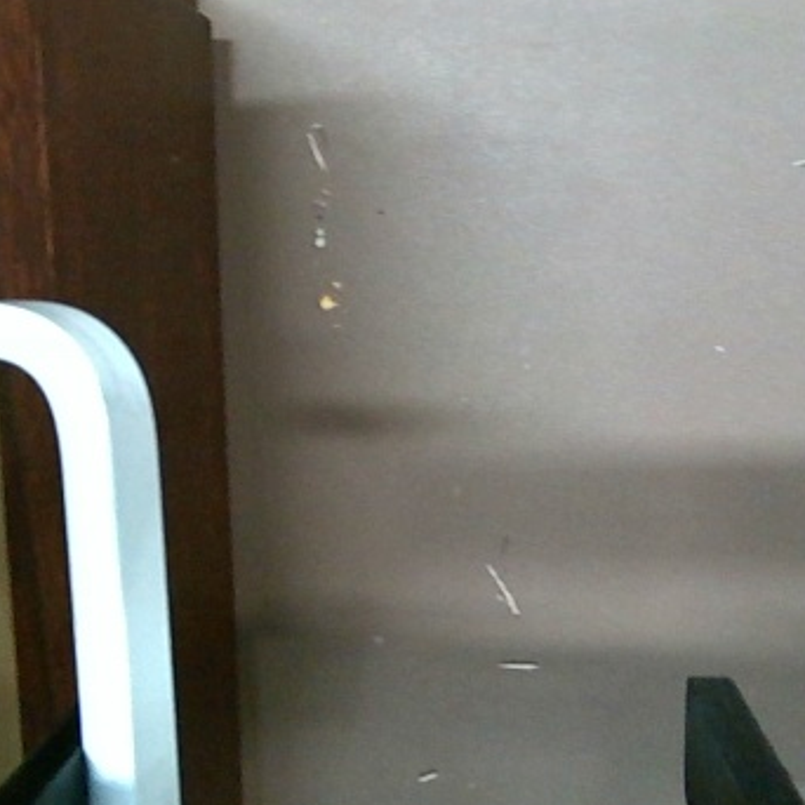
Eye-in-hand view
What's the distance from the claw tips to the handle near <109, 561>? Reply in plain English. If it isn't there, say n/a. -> approx 69 mm
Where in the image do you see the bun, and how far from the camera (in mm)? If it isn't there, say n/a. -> n/a
